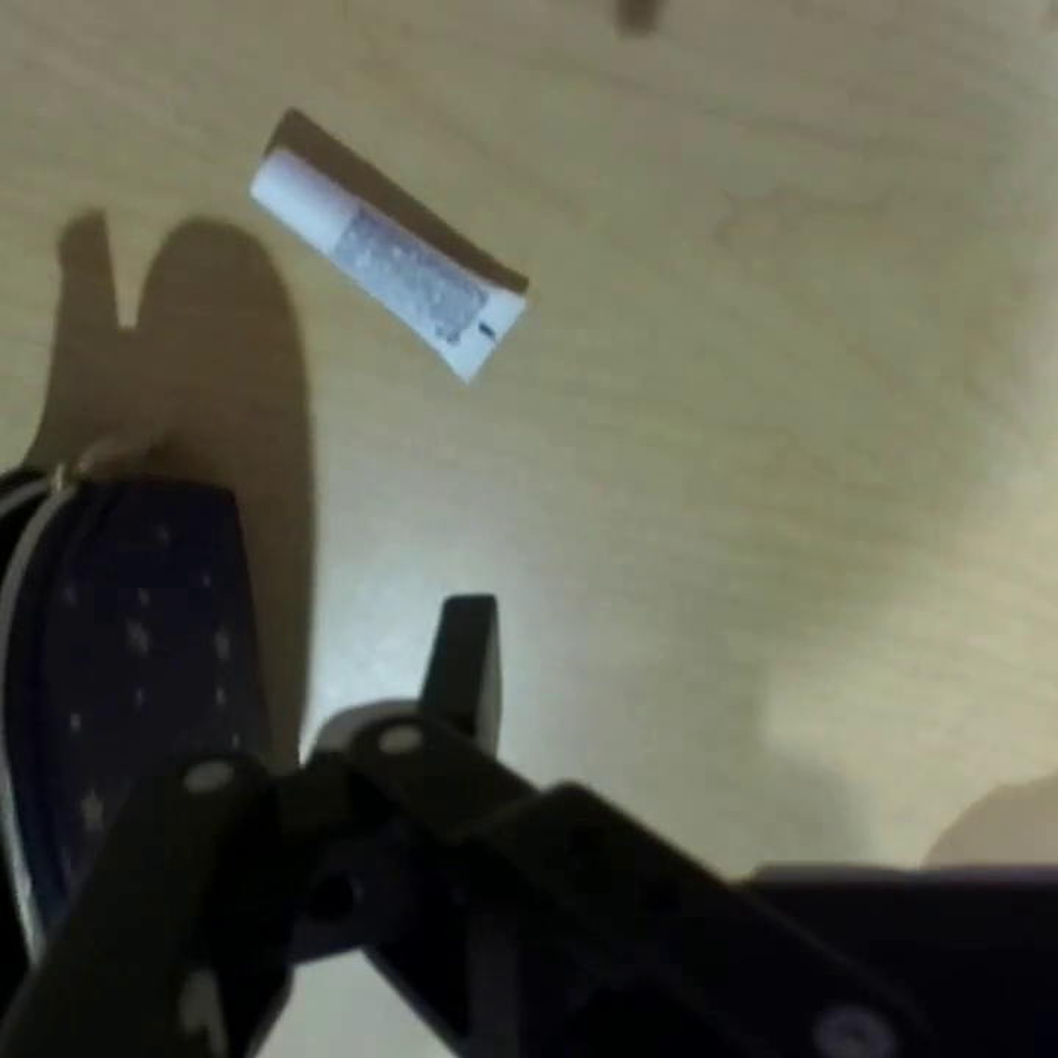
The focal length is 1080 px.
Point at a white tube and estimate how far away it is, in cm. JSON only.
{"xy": [453, 306], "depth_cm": 26.8}
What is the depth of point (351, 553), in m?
0.302
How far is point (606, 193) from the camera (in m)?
0.268
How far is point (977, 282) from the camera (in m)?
0.280
